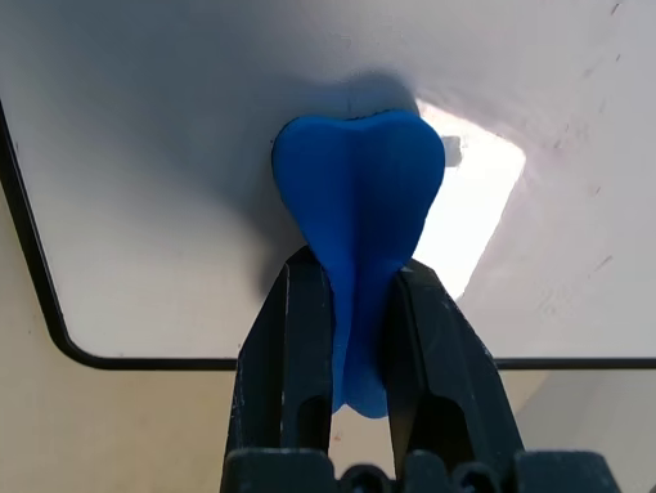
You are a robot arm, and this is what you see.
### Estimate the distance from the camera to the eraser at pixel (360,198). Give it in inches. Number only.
4.0

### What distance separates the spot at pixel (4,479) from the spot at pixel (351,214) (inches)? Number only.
4.9

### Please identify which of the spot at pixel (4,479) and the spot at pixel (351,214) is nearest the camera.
spot at pixel (351,214)

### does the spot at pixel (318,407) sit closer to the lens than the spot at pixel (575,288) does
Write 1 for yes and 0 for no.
1

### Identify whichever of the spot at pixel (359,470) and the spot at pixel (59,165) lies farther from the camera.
spot at pixel (59,165)

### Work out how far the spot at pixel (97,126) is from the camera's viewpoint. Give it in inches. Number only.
4.2

